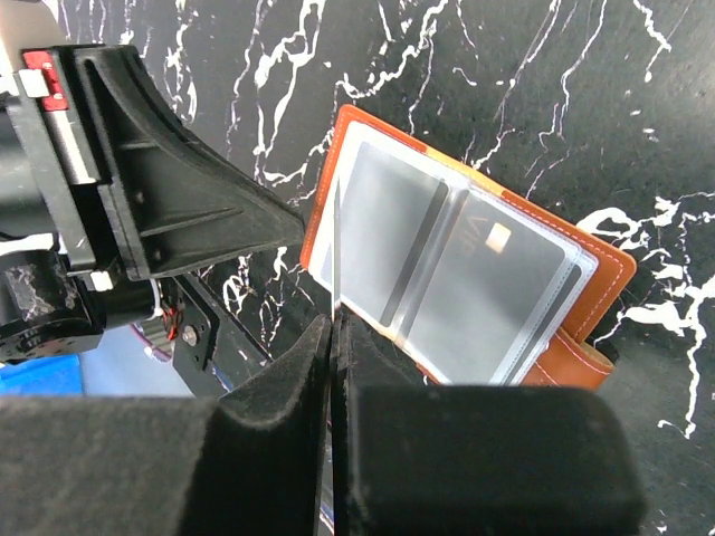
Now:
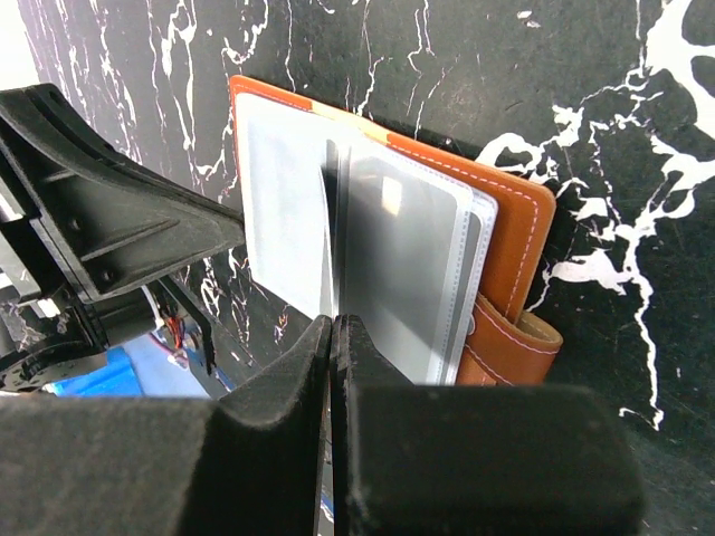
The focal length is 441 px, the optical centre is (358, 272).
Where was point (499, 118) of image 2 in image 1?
[608, 196]
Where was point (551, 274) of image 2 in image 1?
[624, 314]
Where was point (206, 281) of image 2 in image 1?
[233, 279]
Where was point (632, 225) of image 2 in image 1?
[700, 287]
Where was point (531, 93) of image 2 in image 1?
[640, 184]
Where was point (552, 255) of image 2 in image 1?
[629, 301]
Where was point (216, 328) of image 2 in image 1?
[226, 325]
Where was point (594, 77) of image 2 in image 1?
[694, 184]
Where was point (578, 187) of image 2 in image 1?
[662, 255]
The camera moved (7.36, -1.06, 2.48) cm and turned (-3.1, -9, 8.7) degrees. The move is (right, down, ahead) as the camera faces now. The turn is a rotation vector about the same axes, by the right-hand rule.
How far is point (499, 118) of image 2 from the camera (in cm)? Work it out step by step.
Same point in image 1: (608, 196)
Lens distortion: small
Corrected for the turn = (608, 196) rotated by (3.1, 9, -8.7) degrees = (695, 114)
Parallax in x = 695 − 499 = 196 px
Pixels from centre = 695 − 358 = 337 px
Depth = (focal length × move right − pixels from centre × move ahead) ÷ parallax = (441 × 7.36 − 337 × 2.48) ÷ 196 = (3245.76 − 835.76) ÷ 196 = 2410 ÷ 196 = 12.3 cm
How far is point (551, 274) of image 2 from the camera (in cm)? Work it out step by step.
Same point in image 1: (624, 314)
Lens distortion: small
Corrected for the turn = (624, 314) rotated by (3.1, 9, -8.7) degrees = (731, 243)
Parallax in x = 731 − 551 = 180 px
Pixels from centre = 731 − 358 = 373 px
Depth = (focal length × move right − pixels from centre × move ahead) ÷ parallax = (441 × 7.36 − 373 × 2.48) ÷ 180 = (3245.76 − 925.04) ÷ 180 = 2320.72 ÷ 180 = 12.9 cm
